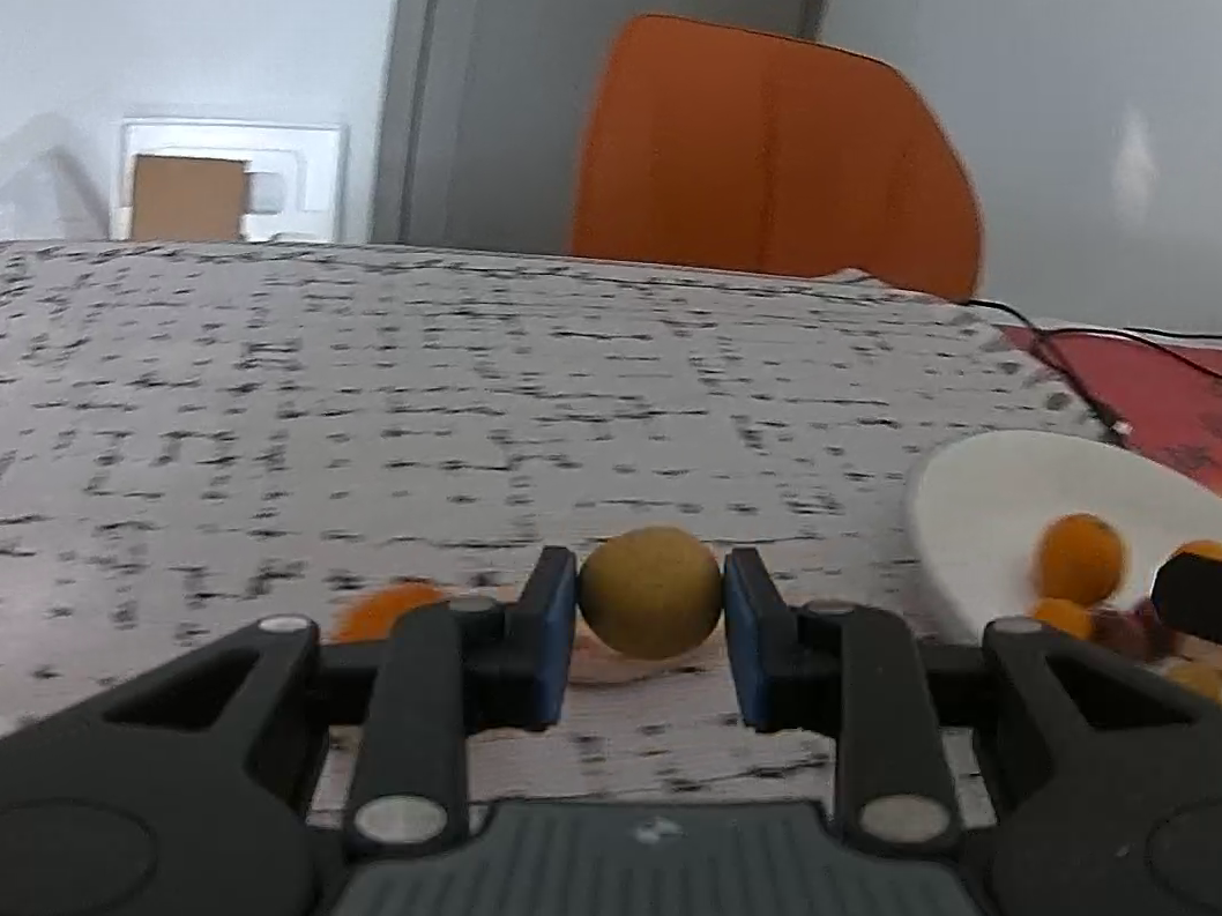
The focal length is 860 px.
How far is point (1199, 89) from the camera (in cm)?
85.8
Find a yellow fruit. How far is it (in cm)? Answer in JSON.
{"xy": [1077, 555], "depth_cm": 28.9}
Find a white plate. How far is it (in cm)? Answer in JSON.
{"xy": [981, 503], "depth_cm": 31.9}
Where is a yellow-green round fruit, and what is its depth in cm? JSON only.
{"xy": [653, 581], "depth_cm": 13.7}
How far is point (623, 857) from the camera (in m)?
0.055
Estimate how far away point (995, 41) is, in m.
1.220
